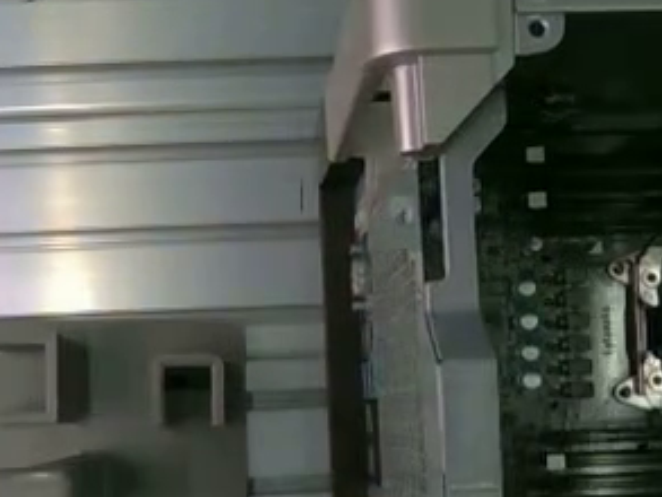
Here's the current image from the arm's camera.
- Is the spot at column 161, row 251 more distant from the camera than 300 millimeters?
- Yes.
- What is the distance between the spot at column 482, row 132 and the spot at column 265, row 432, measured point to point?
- 19.1 centimeters.
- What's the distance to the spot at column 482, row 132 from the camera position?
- 28.1 centimeters.
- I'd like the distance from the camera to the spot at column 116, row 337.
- 40.5 centimeters.
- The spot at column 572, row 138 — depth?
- 42.5 centimeters.
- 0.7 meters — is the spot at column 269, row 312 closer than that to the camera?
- Yes.
